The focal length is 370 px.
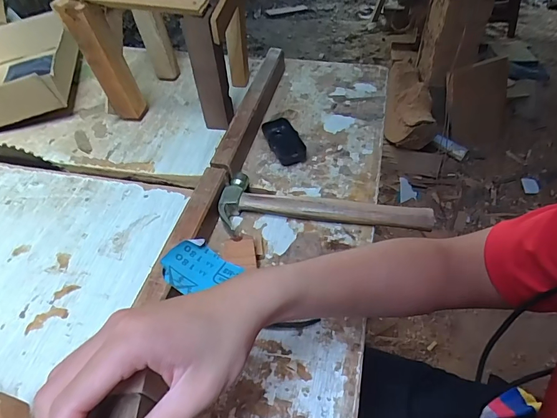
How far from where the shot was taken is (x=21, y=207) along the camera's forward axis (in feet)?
2.100

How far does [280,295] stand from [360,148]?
44.3cm

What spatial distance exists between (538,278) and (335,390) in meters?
0.234

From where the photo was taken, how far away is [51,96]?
761 millimetres

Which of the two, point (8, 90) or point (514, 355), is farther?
point (514, 355)

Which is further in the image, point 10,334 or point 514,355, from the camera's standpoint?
point 514,355

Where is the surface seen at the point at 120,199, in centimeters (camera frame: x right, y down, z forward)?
(-25.3, -1.5, 62.6)

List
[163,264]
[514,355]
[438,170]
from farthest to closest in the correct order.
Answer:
[438,170] > [514,355] > [163,264]

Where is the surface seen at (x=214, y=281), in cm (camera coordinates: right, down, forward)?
(-7.8, 8.9, 46.7)

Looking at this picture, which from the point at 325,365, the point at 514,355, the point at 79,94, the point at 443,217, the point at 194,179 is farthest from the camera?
the point at 443,217

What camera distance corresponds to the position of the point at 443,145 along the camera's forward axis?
1.627 metres

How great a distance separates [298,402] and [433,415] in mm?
220

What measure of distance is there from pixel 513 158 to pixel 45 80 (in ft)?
5.849

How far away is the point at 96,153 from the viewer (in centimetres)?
72.4

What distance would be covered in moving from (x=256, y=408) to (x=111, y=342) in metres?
0.235

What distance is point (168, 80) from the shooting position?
89.8 centimetres

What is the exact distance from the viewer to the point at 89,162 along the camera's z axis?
2.331 feet

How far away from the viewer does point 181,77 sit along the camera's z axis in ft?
3.014

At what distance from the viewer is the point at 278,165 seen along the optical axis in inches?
25.49

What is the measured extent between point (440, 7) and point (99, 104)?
1310mm

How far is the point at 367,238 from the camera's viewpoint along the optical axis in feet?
1.730

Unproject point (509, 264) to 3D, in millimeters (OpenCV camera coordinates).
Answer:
(212, 51, 325)

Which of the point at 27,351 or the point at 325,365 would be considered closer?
the point at 325,365
